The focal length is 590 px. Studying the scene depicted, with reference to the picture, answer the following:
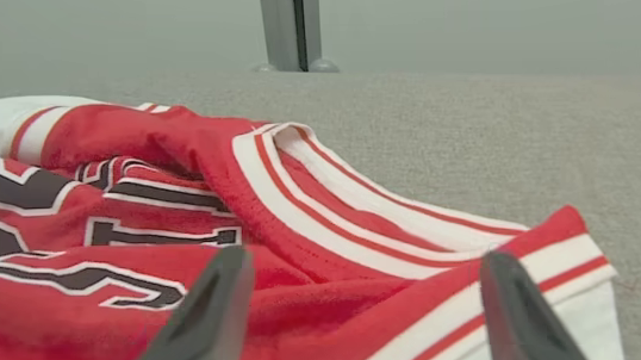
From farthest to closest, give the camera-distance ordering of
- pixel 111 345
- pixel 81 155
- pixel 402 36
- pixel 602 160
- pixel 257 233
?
pixel 402 36, pixel 602 160, pixel 81 155, pixel 257 233, pixel 111 345

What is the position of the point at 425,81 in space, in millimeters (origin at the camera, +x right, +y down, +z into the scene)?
(72, -66, 400)

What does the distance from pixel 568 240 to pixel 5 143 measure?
0.23m

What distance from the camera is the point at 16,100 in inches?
11.25

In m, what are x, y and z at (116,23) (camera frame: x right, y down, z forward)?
(-0.235, -0.181, 0.721)

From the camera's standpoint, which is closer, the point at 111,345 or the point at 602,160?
the point at 111,345

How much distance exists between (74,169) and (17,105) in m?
0.04

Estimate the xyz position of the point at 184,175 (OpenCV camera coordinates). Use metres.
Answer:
(-0.054, -0.001, 0.243)

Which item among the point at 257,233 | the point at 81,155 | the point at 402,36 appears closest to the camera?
the point at 257,233

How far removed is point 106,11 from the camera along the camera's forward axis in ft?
2.35

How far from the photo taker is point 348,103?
1.195ft

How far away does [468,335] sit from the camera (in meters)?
0.17

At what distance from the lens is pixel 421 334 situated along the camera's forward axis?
17.2 cm

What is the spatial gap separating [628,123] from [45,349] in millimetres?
306

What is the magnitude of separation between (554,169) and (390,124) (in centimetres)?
9.4

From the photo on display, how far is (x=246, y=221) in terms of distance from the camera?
0.737 ft

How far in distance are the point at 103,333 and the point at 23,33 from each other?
67.7 cm

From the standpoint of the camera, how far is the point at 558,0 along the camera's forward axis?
641 millimetres

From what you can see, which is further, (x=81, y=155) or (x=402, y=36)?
(x=402, y=36)

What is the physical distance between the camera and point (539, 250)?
185mm

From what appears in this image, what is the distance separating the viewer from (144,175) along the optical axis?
235 mm

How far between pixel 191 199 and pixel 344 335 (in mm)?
90

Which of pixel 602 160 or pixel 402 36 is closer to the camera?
pixel 602 160
